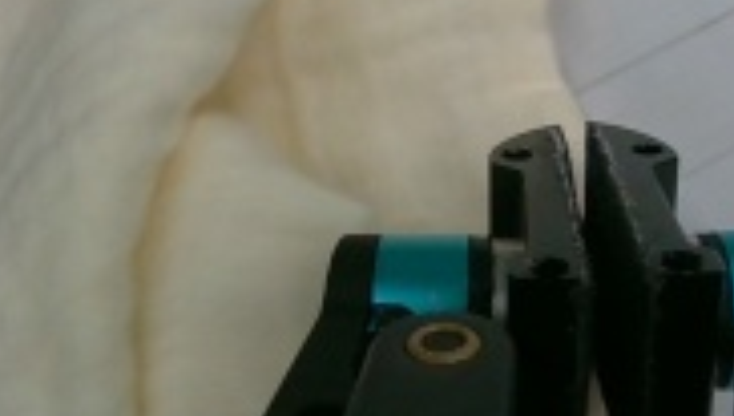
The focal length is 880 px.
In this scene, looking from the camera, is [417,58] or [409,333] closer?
[409,333]

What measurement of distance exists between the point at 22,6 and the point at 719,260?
116 millimetres

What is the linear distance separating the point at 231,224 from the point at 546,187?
4.2cm

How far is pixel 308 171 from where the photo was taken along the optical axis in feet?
0.405

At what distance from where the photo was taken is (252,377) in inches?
4.08

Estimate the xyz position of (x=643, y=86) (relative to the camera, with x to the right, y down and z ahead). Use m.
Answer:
(0.041, -0.018, 0.126)

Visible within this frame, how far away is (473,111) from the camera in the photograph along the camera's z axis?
0.385 ft

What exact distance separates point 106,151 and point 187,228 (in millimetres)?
13

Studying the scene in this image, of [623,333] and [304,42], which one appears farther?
[304,42]

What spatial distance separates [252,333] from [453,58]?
0.151 feet

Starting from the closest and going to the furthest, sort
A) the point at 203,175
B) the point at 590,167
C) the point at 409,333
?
1. the point at 409,333
2. the point at 590,167
3. the point at 203,175

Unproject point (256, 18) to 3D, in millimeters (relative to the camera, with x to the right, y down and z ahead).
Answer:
(-16, -28, 131)

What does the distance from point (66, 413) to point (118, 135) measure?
0.033 meters

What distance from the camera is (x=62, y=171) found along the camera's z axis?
11.2cm

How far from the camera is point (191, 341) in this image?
0.105 m

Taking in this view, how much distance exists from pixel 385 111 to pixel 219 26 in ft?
0.084

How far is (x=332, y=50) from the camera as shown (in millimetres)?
130

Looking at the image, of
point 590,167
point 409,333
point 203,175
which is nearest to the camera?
point 409,333

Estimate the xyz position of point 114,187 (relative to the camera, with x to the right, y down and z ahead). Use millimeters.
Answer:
(-30, -3, 110)

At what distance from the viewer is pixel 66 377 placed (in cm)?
10.3

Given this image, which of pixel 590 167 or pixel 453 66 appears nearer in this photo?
pixel 590 167

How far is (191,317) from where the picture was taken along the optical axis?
10.7cm

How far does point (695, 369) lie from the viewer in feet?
0.248
